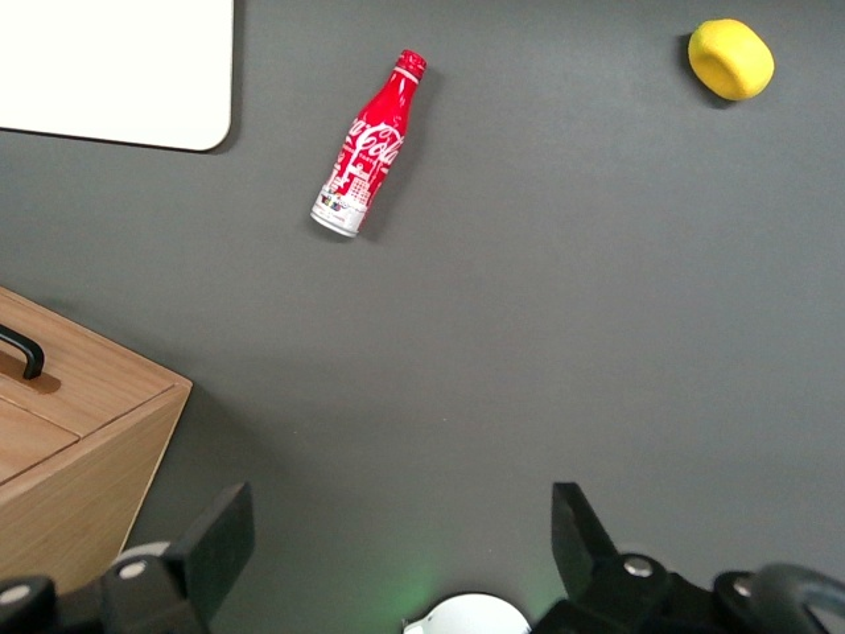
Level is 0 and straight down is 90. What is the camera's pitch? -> about 78°
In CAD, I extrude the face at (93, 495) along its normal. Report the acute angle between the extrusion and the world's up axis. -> about 88°
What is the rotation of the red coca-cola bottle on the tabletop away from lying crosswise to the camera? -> about 62°
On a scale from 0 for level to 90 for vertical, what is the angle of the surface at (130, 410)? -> about 87°
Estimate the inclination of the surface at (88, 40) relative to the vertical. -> about 90°
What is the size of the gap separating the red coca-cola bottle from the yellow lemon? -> about 25.1 cm
